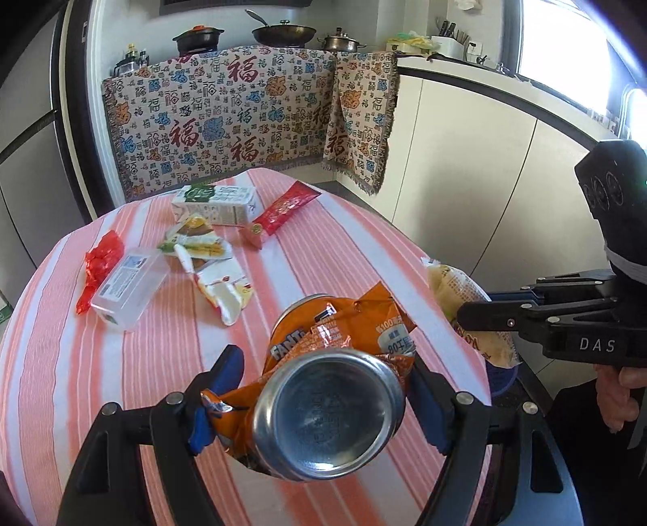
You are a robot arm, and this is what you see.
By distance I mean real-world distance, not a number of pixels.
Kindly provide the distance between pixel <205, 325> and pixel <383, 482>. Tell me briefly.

Close to 191 mm.

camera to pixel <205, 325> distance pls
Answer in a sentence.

I'd say 201 mm.

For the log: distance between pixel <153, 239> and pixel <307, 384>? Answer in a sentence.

I'd say 312 mm.

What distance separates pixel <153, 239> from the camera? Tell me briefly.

About 277 mm from the camera.

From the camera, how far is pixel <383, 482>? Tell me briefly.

Close to 123 mm.

